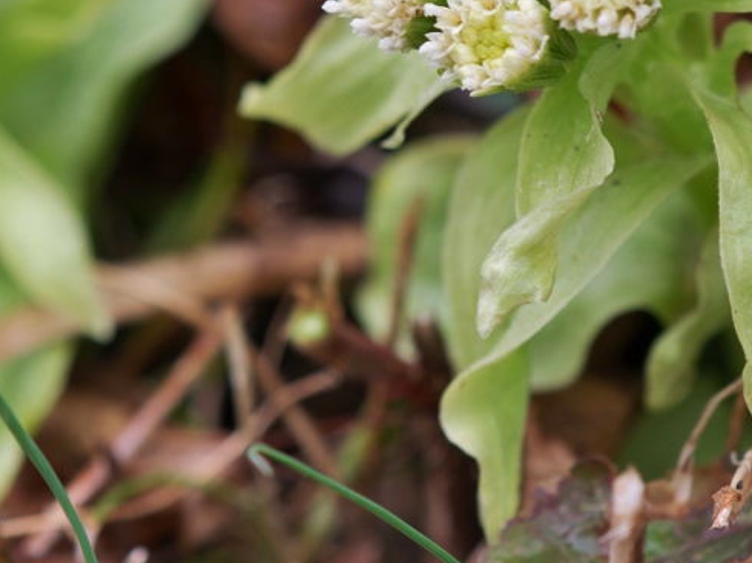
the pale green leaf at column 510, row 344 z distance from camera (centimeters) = 15
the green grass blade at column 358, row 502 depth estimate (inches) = 6
